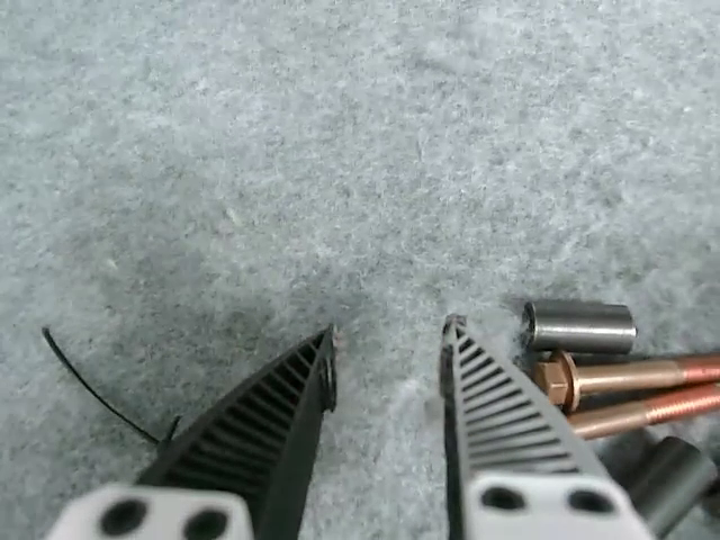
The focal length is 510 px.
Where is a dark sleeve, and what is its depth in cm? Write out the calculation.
Location: (579, 325)
Opposite edges: (578, 352), (580, 300)
Apparent span = sqrt((580 - 578)^2 + (352 - 300)^2) = 52 px
Real span ≈ 1.7 cm
Distance from the camera = focal length * real span / apparent span = 510 * 1.7 / 52 = 16.7 cm
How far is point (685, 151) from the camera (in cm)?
21.5
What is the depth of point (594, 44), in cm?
24.9
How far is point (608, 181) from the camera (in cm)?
21.0
